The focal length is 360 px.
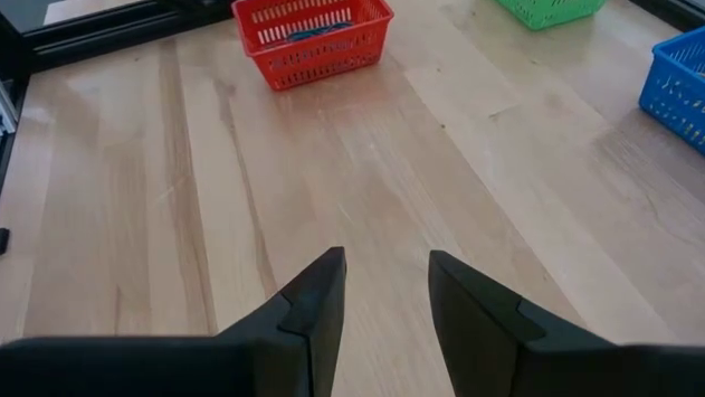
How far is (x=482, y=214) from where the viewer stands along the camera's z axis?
0.288 meters

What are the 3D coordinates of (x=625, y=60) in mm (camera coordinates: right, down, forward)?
(286, -144, 373)

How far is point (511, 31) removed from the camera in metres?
0.419

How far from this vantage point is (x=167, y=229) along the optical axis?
30.8 centimetres

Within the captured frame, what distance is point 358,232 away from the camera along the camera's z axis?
0.290 m

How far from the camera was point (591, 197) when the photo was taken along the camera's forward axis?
0.287 meters

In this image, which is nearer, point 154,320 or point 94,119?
point 154,320

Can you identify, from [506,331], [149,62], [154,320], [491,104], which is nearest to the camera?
[506,331]

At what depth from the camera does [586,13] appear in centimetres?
41.3

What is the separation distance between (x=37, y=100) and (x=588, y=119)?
605mm

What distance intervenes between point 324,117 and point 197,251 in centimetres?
17.4

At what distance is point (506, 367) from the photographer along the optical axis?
0.062 m

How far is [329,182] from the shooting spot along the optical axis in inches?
12.61

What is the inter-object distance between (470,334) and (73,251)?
347mm

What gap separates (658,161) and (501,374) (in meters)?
0.336

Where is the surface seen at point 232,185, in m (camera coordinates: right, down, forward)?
(-0.108, -0.012, 0.329)

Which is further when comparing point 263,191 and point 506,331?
point 263,191

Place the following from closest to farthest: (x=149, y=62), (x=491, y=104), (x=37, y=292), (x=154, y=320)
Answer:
(x=154, y=320) → (x=37, y=292) → (x=491, y=104) → (x=149, y=62)

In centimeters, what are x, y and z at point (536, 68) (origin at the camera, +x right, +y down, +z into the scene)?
(19.5, -13.7, 37.9)

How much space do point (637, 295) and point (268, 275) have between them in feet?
0.852

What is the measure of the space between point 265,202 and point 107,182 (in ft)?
0.533

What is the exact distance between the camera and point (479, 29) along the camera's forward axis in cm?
42.6

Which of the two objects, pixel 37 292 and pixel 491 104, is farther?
pixel 491 104
